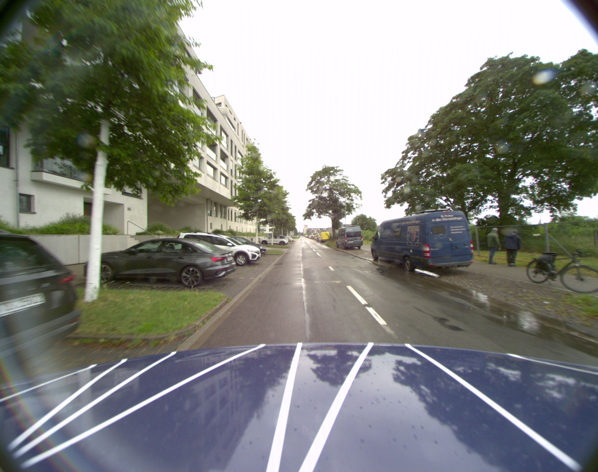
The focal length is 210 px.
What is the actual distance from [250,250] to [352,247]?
15325mm

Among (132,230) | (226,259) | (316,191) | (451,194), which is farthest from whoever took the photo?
(316,191)

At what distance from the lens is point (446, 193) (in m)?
18.4

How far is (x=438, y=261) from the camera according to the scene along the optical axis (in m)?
8.16

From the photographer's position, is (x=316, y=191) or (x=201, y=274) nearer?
(x=201, y=274)

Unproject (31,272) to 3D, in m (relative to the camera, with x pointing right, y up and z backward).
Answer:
(-2.86, -0.37, -2.23)

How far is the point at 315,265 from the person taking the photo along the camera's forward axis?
12.2 m

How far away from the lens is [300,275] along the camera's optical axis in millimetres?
9121

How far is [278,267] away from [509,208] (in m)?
18.1

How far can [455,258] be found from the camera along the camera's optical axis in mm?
8173

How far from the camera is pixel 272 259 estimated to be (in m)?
15.4

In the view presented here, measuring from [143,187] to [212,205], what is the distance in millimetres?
27009

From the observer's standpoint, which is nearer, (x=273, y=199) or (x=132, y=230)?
(x=132, y=230)

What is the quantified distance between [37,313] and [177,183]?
13.6ft

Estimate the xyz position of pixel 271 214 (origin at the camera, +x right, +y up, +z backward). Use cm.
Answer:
(-248, 205, -1841)

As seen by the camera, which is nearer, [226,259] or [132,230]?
[226,259]

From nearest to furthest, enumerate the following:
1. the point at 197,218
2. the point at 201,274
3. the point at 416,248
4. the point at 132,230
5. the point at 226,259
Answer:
the point at 201,274, the point at 226,259, the point at 416,248, the point at 132,230, the point at 197,218

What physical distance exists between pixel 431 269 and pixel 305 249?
18402 millimetres

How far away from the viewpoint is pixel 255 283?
7.66m

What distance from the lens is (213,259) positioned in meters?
6.25

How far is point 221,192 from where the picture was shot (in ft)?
86.0

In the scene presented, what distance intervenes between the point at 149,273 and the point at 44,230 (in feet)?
24.1

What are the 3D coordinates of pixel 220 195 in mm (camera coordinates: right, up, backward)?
(-10040, 5393, -26358)
